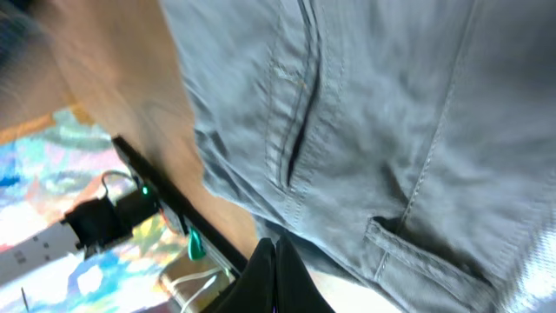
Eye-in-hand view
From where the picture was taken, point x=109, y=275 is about 147 cm away.
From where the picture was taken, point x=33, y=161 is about 94 cm away.
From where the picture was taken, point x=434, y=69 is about 11 cm away.
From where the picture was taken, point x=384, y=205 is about 16 cm away.
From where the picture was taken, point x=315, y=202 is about 19 cm away.
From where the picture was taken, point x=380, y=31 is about 12 cm away.
